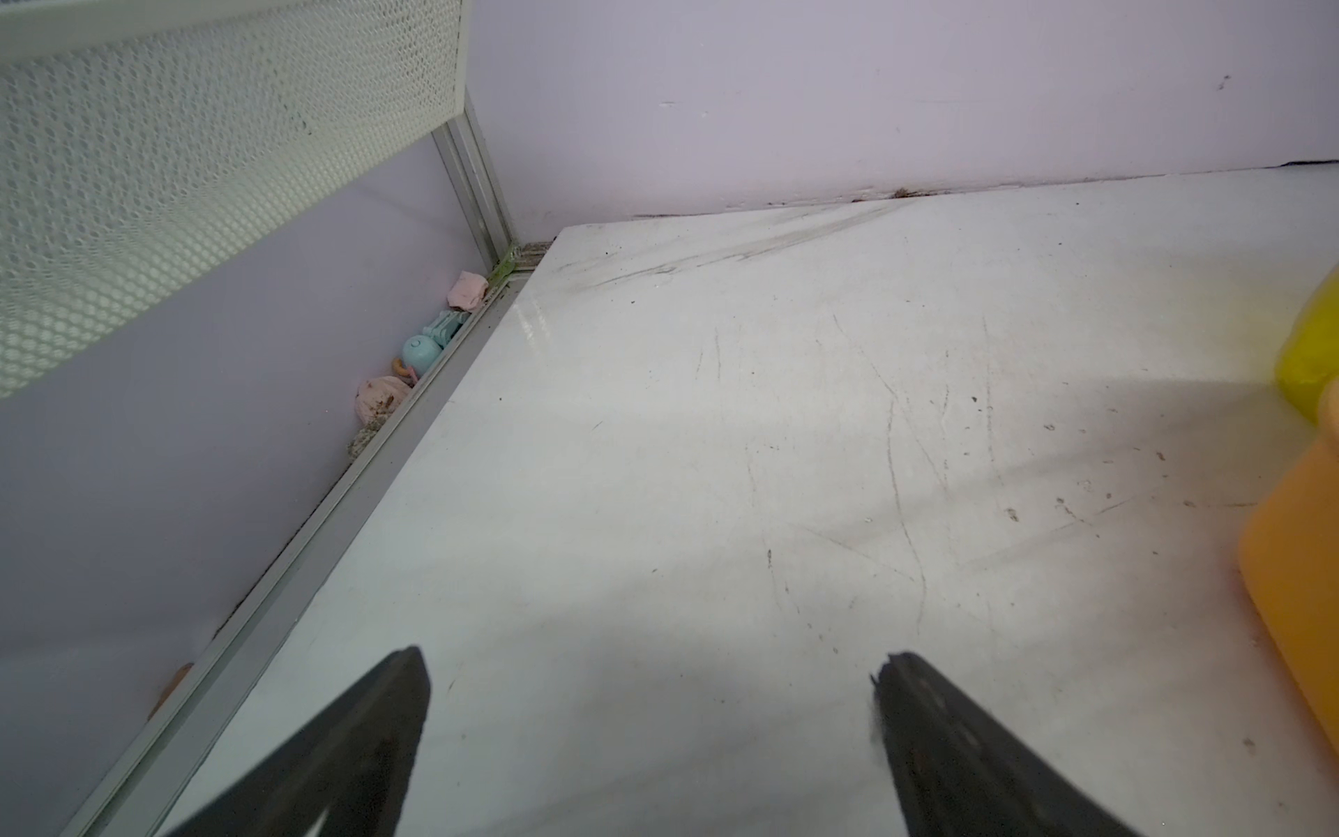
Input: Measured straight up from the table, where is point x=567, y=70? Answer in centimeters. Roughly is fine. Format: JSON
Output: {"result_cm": 12}
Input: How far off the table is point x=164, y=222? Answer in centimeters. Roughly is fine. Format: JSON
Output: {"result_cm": 15}
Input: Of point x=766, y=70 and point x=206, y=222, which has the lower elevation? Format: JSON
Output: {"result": "point x=766, y=70"}
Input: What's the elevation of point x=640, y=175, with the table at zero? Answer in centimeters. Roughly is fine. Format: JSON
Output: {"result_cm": 4}
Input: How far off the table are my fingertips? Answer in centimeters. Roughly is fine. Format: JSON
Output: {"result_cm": 8}
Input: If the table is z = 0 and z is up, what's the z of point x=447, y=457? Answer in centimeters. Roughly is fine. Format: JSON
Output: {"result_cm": 0}
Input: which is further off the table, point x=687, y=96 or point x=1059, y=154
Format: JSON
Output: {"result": "point x=687, y=96"}
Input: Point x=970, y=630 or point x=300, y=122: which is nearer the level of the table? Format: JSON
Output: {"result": "point x=970, y=630"}
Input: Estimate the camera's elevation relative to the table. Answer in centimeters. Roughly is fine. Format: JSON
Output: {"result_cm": 18}
